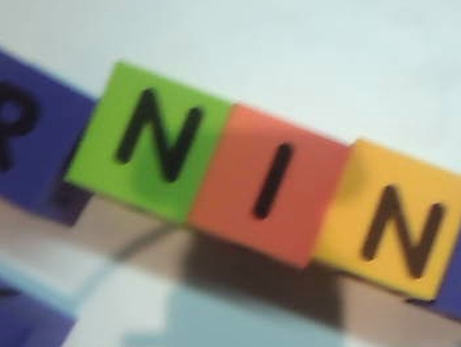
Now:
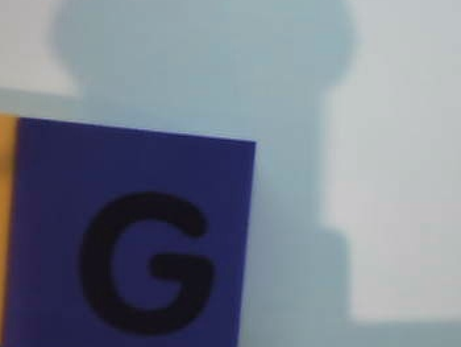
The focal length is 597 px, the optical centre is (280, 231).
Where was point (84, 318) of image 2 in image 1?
out of view
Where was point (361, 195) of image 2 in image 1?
out of view
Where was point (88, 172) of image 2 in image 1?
out of view
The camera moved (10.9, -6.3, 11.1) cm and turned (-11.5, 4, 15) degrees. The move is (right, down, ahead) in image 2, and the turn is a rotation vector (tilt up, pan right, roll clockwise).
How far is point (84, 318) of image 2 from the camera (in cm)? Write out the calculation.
In image 1: out of view, so can't triangulate
Depth ≈ 14.0 cm
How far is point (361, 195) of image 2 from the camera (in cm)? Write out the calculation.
In image 1: out of view, so can't triangulate
Depth ≈ 19.7 cm
